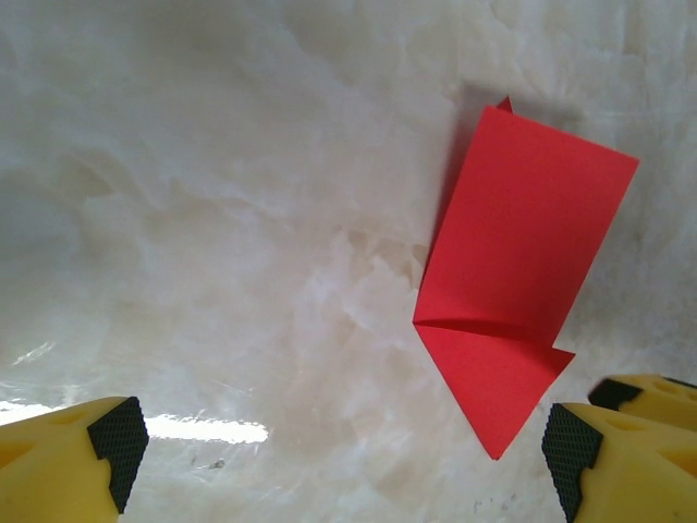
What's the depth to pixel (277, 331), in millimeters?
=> 163 millimeters.
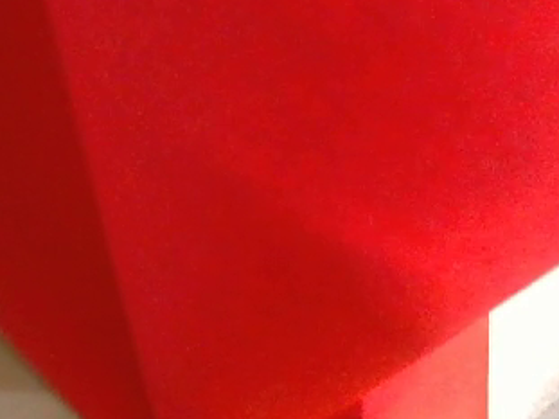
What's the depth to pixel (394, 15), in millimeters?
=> 71 millimeters.
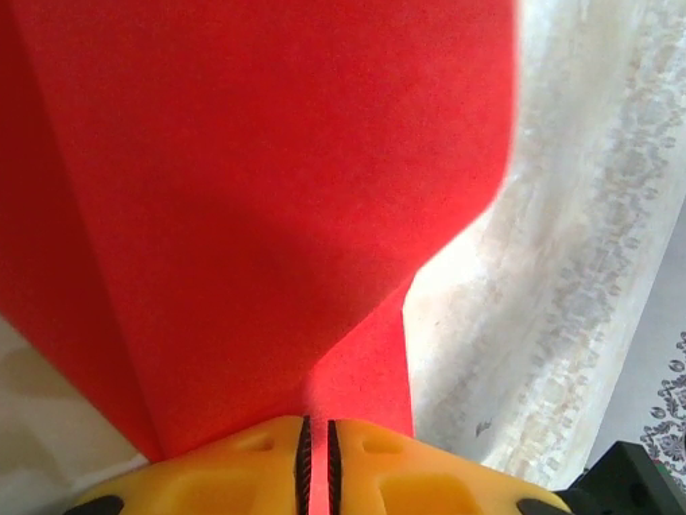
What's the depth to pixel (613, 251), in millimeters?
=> 304 millimeters.
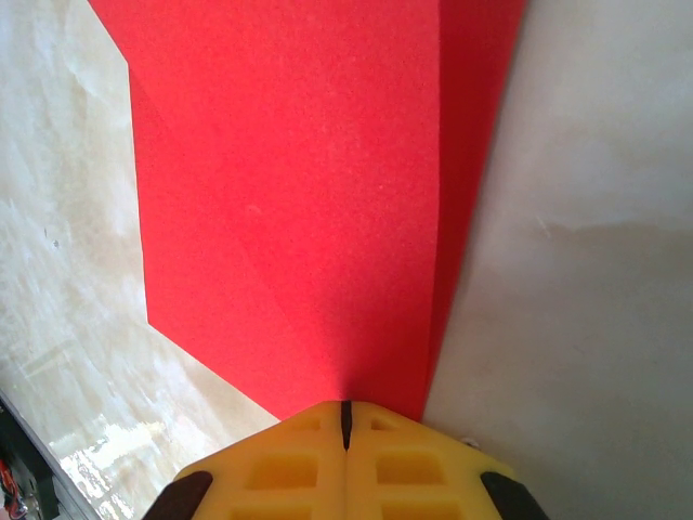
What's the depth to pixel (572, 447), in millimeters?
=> 67 millimeters.
